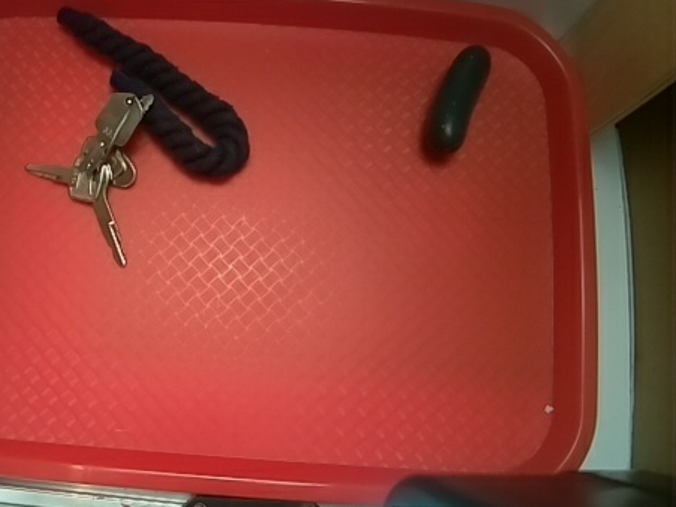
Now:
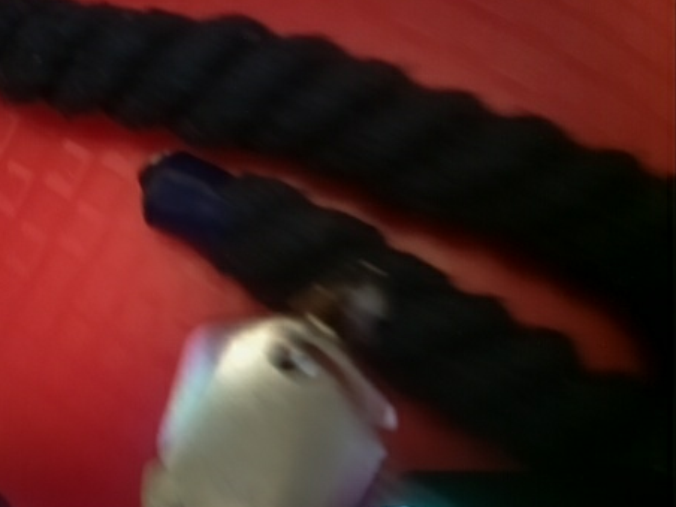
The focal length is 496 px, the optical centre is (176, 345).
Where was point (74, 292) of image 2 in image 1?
[82, 98]
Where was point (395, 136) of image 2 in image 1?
[171, 80]
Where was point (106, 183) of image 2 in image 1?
[101, 74]
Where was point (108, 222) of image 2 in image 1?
[98, 84]
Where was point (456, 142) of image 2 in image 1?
[183, 85]
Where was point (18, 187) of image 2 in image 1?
[76, 68]
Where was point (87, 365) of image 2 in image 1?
[78, 118]
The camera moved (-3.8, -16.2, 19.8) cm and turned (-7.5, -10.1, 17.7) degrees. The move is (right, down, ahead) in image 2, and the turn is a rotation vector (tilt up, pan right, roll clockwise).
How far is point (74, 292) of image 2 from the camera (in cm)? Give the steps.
Match in image 1: (82, 98)
Lens distortion: small
Without the rotation = (82, 98) rotated by (7.5, 10.1, -17.7) degrees = (82, 51)
Disparity in y = 51 − 292 = -241 px
Pixels from centre = 51 − 345 = -294 px
Depth = (focal length × move down − pixels from centre × move ahead) ÷ disparity = (496 × (-16.2) − (-294) × 19.8) ÷ (-241) = (-8035.2 − (-5821.2)) ÷ (-241) = -2214 ÷ (-241) = 9.2 cm
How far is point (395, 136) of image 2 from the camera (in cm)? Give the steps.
Match in image 1: (171, 80)
Lens distortion: small
Without the rotation = (171, 80) rotated by (7.5, 10.1, -17.7) degrees = (163, -7)
Disparity in x = 163 − 395 = -232 px
Pixels from centre = 163 − 176 = -13 px
Depth = (focal length × move right − pixels from centre × move ahead) ÷ disparity = (496 × (-3.8) − (-13) × 19.8) ÷ (-232) = (-1884.8 − (-257.4)) ÷ (-232) = -1627.4 ÷ (-232) = 7.0 cm
